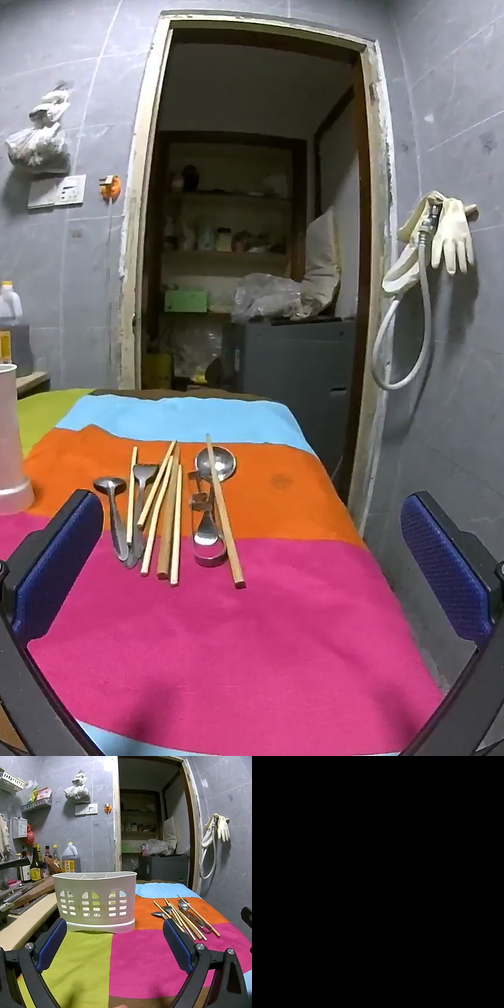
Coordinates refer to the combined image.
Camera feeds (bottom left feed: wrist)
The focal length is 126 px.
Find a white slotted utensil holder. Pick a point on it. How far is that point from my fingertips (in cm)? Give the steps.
Where the fingertips would meet: at (113, 917), depth ≈ 13.1 cm
White slotted utensil holder: at (95, 902), depth ≈ 24.9 cm
Forward = object depth - fingertip depth = 24.9 - 13.1 = 11.8 cm
Right of the fingertips ≈ -3.6 cm
Down from the fingertips ≈ 0.1 cm
Distance = √(forward² + right² + down²) = √(11.8² + (-3.6)² + 0.1²) = 12.3 cm
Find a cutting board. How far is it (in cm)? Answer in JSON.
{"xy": [35, 890], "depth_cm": 49.6}
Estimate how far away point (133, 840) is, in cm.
211.1
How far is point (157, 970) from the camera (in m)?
0.15
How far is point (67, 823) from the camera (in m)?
0.83
